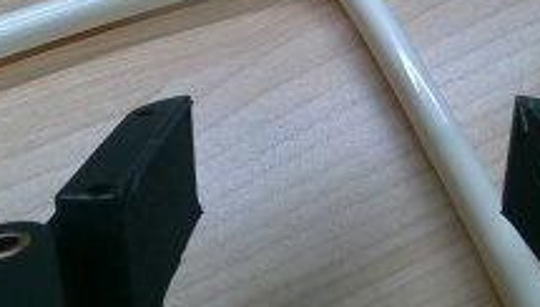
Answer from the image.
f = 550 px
I want to know how far point (207,167) is from the camera.
=> 15.2 cm
Identify whichever of point (172,262) and point (315,13) lies farther from the camera.
=> Point (315,13)
Give me the range from the camera to point (252,3).
=> 17.2 cm
How much distance separates the camera from point (8,134)?
=> 16.0 cm
How far is point (252,3) from point (207,167)?
=> 5.6 cm
Which has more distance from the camera: point (506,230) or point (465,49)?
=> Point (465,49)
